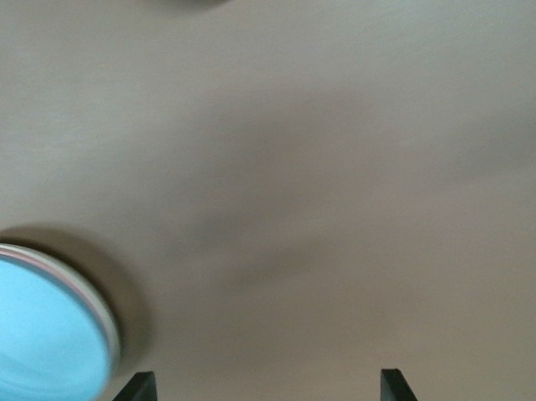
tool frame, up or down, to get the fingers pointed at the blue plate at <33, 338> Go down.
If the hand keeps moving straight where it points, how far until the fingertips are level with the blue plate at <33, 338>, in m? I'd say 0.208m.
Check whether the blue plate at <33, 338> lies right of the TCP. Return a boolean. False
